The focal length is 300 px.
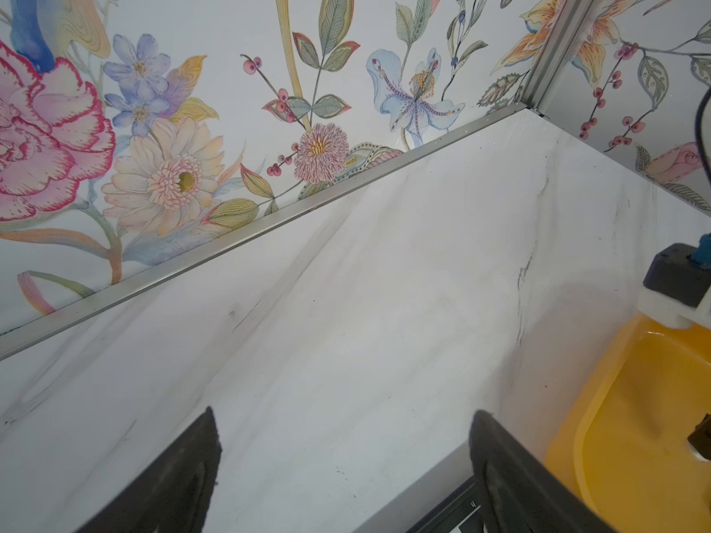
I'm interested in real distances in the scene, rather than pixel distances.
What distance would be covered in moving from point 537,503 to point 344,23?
0.401 metres

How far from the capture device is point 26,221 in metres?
0.267

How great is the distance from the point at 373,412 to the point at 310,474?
70mm

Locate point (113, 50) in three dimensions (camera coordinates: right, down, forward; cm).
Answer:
(-19.6, -16.3, 23.1)

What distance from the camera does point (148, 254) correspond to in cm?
35.9

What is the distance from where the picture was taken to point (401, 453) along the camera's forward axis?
10.28 inches

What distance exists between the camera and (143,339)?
0.988 feet

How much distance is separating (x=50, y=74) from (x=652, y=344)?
0.589 metres

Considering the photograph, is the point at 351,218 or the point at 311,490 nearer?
the point at 311,490

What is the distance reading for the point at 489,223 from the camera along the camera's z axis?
404mm

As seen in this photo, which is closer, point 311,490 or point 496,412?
point 311,490

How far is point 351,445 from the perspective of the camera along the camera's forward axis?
0.861ft

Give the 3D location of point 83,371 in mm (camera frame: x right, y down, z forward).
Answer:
(-262, 94, 282)

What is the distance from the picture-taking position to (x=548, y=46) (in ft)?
1.756

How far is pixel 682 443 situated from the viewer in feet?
0.905

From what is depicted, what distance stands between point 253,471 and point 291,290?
0.527ft

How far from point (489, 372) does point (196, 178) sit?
36.9cm

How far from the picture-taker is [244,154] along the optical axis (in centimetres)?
35.3

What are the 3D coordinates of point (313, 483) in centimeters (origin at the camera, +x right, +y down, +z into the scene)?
(-3.5, 16.4, 24.7)

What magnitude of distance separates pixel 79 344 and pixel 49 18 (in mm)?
264

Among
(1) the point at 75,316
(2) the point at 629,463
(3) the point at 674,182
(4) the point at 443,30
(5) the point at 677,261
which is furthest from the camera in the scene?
(3) the point at 674,182

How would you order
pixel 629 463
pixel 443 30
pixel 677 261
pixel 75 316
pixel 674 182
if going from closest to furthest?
pixel 677 261
pixel 629 463
pixel 75 316
pixel 443 30
pixel 674 182

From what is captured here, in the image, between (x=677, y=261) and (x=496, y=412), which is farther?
(x=496, y=412)
